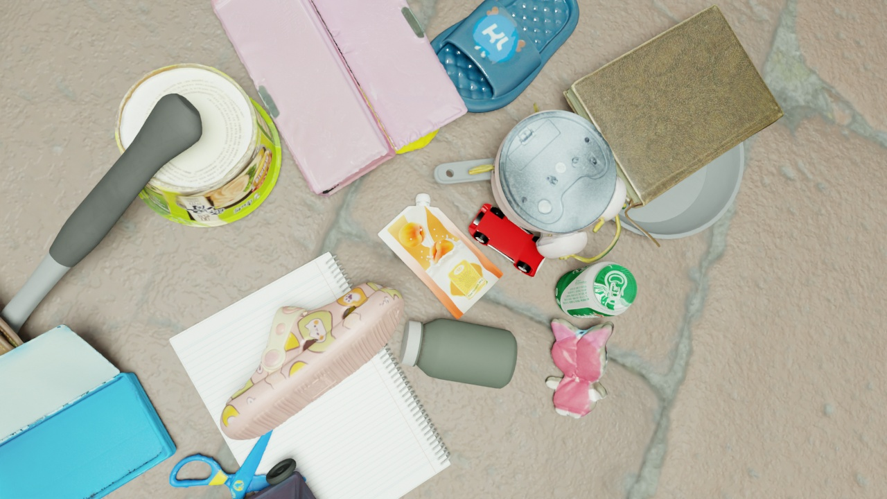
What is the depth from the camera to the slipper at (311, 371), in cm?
58.6
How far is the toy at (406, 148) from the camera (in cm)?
66.1
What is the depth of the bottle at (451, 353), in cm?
62.9
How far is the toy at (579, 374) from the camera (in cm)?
66.1
